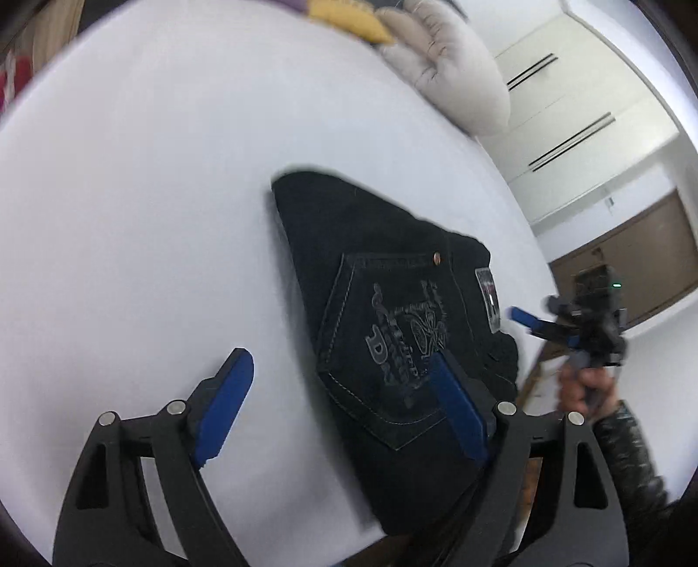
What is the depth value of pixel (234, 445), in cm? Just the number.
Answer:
11.3
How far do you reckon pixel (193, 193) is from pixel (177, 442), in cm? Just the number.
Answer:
15.6
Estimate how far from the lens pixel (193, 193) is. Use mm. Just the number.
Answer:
154
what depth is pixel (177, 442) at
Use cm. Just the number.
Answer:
5.2
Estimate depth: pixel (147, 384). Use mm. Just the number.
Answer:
99
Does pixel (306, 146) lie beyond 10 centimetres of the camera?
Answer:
yes
